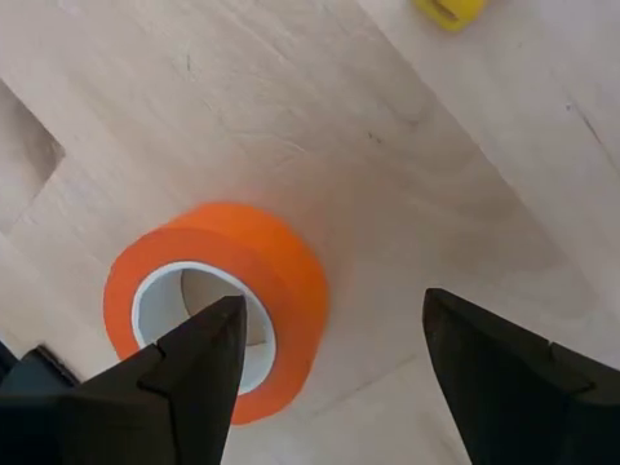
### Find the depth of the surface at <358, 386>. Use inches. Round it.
5 inches from the camera.

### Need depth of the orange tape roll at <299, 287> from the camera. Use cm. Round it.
11 centimeters.

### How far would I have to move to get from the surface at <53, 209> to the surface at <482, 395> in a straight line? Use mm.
145 millimeters

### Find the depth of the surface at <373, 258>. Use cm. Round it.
The camera is 12 centimeters from the surface at <373, 258>.

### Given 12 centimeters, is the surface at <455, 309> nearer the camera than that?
Yes.

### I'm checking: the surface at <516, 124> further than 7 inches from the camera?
No.

